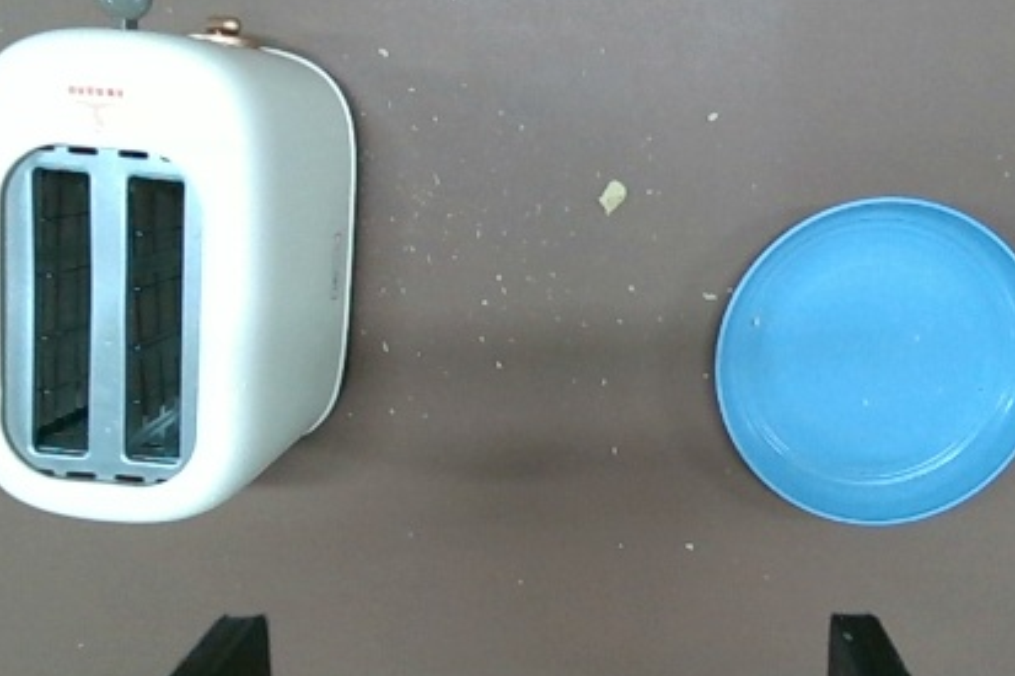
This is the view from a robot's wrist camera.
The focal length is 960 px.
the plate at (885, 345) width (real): 0.197 metres.
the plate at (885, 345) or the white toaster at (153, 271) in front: The white toaster.
